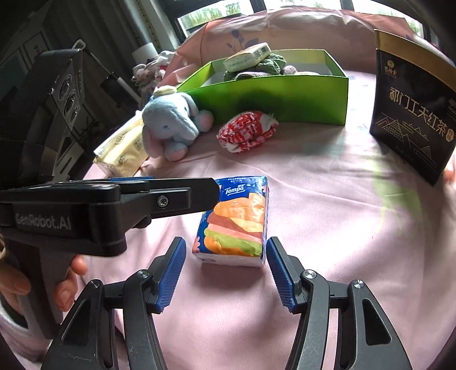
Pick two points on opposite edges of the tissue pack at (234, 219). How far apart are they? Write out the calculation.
Actual size ≈ 5.0 cm
Opposite edges: (201, 218), (266, 221)
Apparent size = √((266 - 201)² + (221 - 218)²) = 65 px
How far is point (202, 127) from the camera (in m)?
0.243
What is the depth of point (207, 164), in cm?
21.5
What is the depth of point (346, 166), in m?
0.151
